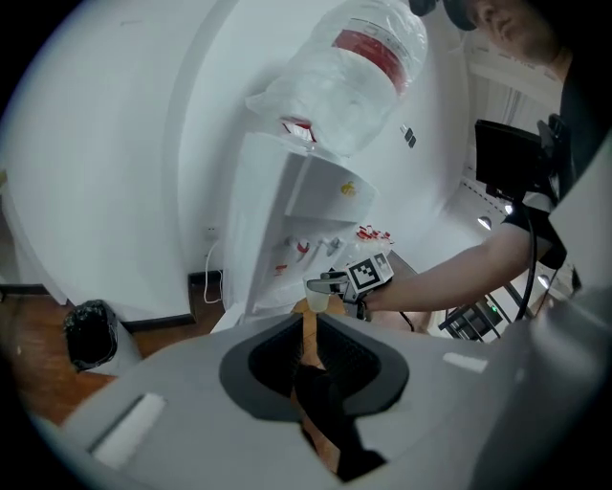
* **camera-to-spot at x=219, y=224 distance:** 56.4 cm
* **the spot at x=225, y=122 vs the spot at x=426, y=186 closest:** The spot at x=225, y=122
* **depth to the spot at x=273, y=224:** 24.1 cm
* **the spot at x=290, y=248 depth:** 32.8 cm
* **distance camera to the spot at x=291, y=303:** 46.1 cm
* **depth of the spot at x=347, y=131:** 25.6 cm
